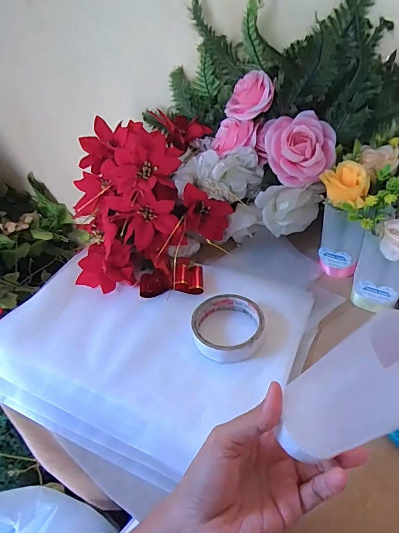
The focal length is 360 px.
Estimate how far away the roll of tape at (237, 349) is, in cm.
43.7
